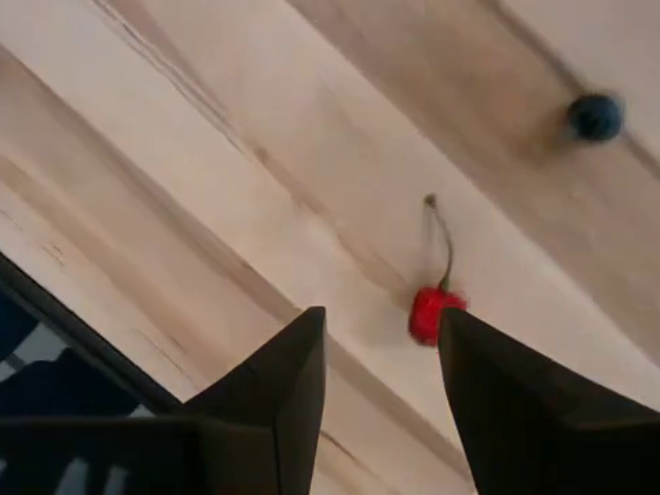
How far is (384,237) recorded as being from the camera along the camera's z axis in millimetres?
165

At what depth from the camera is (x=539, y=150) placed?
0.456 feet

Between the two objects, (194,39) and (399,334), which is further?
(399,334)

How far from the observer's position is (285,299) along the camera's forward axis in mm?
188

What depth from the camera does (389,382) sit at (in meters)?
0.19

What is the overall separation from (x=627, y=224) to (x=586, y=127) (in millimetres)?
39

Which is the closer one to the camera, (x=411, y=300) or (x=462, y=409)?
(x=462, y=409)

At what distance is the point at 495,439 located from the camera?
0.240ft

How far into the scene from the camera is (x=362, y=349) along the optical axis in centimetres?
18.8

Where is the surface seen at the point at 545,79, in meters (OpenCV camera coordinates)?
(0.065, -0.051, 0.131)

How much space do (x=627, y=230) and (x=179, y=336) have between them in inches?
7.41

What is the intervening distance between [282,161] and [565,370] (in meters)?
0.12

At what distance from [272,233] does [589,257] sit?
0.375 feet

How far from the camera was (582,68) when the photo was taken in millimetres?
127

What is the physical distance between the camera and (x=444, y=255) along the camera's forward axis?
0.16m

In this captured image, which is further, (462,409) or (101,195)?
(101,195)

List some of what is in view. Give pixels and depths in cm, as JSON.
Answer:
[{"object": "small red cherry", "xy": [428, 314], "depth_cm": 16.3}]

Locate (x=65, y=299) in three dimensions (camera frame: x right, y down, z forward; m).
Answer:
(-0.129, 0.025, 0.222)
